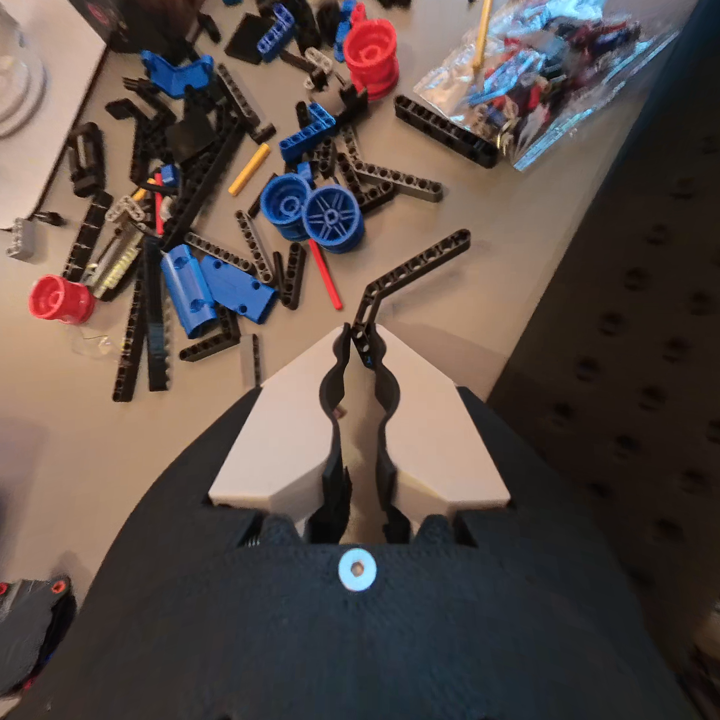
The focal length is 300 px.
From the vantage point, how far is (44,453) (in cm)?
20.7

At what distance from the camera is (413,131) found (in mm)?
181

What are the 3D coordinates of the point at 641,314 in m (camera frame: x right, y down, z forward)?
(0.116, -0.019, 0.124)

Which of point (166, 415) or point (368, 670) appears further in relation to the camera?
point (166, 415)

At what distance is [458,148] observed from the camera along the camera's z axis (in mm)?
170

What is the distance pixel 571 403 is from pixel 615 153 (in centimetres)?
13.4

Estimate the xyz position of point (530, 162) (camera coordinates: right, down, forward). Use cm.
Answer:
(8.8, -10.2, 15.5)

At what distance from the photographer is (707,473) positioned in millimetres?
112

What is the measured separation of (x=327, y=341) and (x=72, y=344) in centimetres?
21.6

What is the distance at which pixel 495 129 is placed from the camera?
0.542 ft

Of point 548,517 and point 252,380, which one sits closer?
point 548,517

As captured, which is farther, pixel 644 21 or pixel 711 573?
pixel 644 21

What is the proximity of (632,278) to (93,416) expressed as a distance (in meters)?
0.31

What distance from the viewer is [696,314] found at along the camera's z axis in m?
0.12

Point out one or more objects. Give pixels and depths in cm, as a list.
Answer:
- red axle [325,274]: 17.5 cm
- black perforated board [623,350]: 12.4 cm
- black angled beam [413,269]: 14.6 cm
- parts bag [545,78]: 15.8 cm

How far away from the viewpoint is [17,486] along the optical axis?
0.21 m

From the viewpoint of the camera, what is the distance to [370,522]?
15.5 cm

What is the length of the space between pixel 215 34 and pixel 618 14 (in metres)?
0.26
